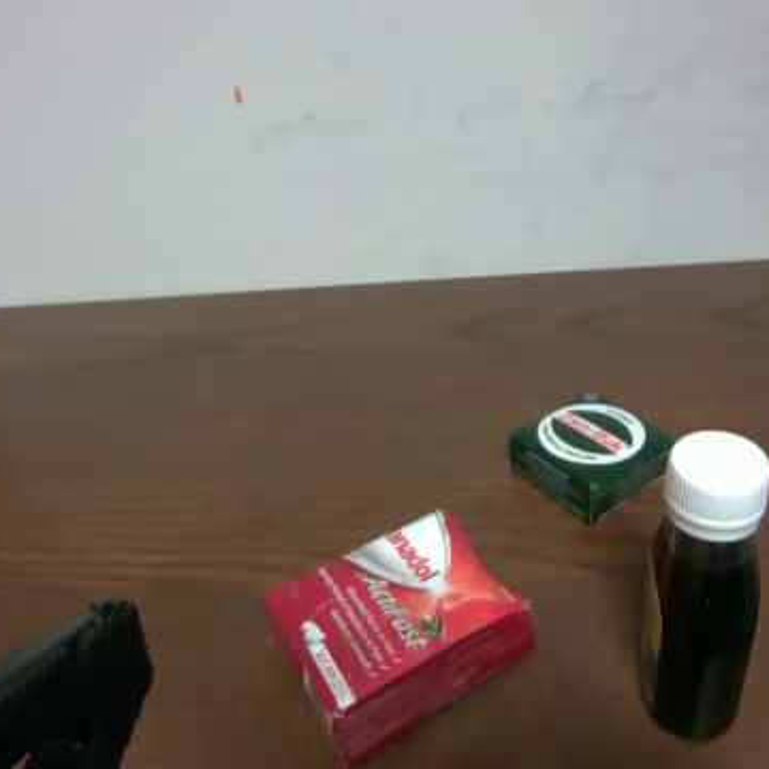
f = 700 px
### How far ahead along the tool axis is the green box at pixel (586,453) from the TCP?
about 23.4 centimetres

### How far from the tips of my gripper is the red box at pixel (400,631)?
about 17.5 centimetres

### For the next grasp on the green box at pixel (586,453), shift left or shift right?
right

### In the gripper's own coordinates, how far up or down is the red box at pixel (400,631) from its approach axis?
12.4 centimetres down

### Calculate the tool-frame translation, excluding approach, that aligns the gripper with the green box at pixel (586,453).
6.6 centimetres to the right and 11.6 centimetres down

